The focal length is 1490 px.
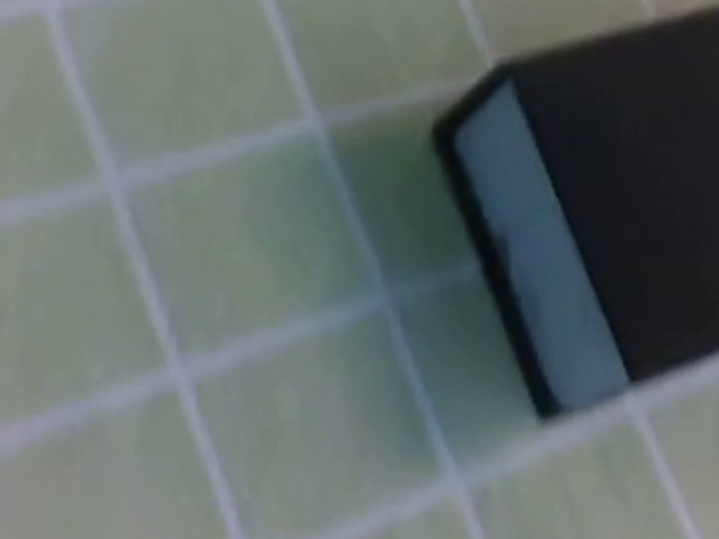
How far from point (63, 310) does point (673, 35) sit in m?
0.141

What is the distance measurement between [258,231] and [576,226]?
0.220 feet

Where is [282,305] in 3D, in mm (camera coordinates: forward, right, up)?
(312, -16, -8)

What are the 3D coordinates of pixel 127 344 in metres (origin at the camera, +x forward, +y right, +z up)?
(0.298, -0.046, -0.015)

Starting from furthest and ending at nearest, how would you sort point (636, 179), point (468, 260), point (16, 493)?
1. point (468, 260)
2. point (636, 179)
3. point (16, 493)

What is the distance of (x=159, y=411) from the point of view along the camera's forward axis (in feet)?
0.971

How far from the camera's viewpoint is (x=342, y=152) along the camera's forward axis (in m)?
0.328

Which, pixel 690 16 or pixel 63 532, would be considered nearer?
pixel 63 532

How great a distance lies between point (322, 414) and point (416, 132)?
0.230 ft

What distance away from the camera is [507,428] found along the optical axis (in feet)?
1.060

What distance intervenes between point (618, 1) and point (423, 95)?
62 millimetres

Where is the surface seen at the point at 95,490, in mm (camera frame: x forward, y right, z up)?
(287, -51, -43)

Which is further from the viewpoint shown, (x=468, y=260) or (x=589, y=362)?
(x=468, y=260)

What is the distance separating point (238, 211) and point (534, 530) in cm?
9.2

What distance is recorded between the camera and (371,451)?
0.310 metres

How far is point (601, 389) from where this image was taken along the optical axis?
0.302 metres

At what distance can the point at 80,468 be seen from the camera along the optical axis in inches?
11.29

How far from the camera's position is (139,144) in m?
0.311

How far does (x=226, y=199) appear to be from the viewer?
0.315 meters

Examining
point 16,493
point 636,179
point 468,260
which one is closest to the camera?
point 16,493

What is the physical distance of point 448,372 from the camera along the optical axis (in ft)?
1.056

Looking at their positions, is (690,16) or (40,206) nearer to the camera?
(40,206)

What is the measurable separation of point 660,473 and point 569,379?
0.127 feet
